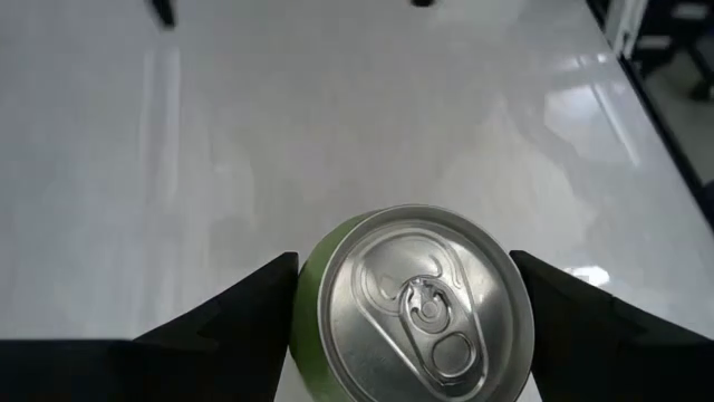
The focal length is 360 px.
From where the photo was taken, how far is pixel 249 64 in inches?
10.15

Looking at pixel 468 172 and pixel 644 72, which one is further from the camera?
pixel 644 72

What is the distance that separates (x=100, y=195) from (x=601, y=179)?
1.103ft

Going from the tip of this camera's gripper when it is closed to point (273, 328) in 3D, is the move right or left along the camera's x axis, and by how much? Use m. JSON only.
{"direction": "left", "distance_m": 0.030}

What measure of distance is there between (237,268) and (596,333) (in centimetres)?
17.6

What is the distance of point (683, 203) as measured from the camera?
0.27 m

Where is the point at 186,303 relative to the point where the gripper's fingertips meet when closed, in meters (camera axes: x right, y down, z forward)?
(-0.101, 0.033, 0.079)

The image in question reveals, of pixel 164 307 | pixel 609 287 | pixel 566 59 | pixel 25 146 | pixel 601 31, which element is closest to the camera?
pixel 164 307

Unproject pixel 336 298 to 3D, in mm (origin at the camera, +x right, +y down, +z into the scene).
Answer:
(-6, 22, 86)

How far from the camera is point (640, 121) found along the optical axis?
0.994ft

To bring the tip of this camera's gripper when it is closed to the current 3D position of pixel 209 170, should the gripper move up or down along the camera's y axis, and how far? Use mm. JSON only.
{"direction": "up", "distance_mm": 40}

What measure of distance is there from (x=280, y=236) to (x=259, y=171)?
4.5 cm

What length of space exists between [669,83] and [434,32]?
0.746 ft

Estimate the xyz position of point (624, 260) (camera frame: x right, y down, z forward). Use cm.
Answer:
(18.0, 3.8, 24.4)

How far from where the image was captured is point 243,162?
0.742 feet

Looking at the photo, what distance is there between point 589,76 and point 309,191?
27.1 cm

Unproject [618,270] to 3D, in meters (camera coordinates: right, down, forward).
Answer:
(0.173, 0.044, 0.240)

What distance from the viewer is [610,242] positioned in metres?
0.25

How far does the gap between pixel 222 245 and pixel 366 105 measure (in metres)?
0.14

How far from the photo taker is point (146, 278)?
0.623 ft

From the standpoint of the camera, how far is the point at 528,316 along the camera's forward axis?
82mm

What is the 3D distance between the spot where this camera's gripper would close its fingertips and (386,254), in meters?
0.02

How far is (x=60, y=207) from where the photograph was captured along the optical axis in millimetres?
197

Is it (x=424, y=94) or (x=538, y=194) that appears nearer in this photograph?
(x=538, y=194)

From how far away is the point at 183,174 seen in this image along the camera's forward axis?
0.711 ft

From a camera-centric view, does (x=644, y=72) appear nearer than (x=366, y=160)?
No

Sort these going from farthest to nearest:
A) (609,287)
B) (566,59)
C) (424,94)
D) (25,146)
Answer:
(566,59), (424,94), (609,287), (25,146)
